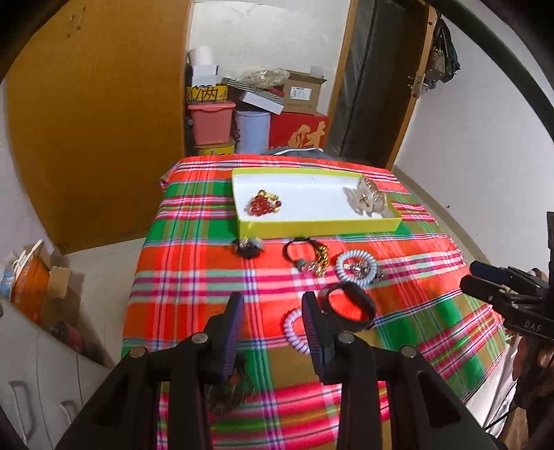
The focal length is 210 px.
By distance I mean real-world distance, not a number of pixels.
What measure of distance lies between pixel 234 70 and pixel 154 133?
2.112 feet

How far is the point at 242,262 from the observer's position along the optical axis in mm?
255

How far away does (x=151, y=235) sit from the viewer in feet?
0.864

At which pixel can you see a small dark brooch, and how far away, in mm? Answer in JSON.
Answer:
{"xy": [248, 246], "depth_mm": 254}

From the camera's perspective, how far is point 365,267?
264 mm

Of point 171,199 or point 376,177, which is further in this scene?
point 376,177

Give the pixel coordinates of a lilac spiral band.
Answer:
[294,331]

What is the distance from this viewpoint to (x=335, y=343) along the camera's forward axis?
7.5 cm

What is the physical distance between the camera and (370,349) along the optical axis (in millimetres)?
67

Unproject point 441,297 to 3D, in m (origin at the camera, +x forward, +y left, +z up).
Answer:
(0.251, -0.263, -0.087)

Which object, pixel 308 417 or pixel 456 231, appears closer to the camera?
pixel 308 417

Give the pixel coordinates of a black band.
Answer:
(350, 306)

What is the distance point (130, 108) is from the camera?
471 mm

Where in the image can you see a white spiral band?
(357, 268)

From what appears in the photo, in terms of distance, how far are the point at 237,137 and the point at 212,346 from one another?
113.1 cm

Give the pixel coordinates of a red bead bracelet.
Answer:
[265,204]

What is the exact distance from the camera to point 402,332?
0.208 meters

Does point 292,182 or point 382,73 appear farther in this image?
point 382,73

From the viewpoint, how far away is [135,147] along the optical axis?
0.578m

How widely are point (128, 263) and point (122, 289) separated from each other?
0.438 feet

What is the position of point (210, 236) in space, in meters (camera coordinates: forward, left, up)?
(0.278, 0.086, 0.006)

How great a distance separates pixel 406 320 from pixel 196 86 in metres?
1.073

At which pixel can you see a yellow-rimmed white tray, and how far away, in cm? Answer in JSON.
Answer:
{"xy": [312, 227], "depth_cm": 28.7}
